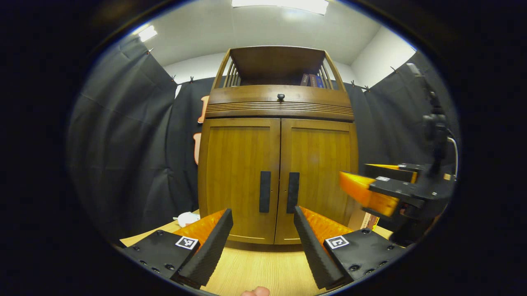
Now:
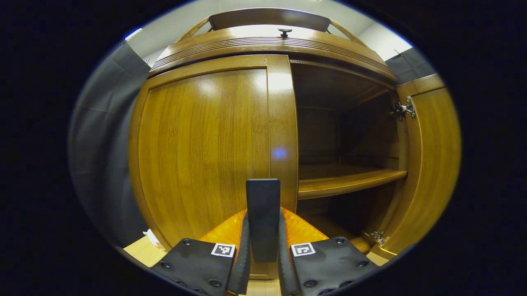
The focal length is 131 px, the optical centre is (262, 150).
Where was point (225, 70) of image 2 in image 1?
[252, 126]
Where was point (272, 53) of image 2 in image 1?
[273, 117]
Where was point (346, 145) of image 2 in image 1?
hidden
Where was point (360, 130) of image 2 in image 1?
hidden
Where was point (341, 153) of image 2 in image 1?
hidden
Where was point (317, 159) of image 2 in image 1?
hidden
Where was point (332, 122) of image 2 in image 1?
hidden
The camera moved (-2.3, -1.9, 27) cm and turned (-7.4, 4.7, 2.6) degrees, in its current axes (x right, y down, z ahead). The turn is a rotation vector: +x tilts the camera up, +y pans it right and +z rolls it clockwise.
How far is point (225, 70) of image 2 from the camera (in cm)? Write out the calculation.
Same point in image 1: (252, 126)
Lens distortion: too large to triangulate
Depth by eye ~ 14.4 cm
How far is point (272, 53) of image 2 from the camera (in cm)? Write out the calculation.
Same point in image 1: (273, 117)
Lens distortion: too large to triangulate
Depth by eye ~ 14.9 cm
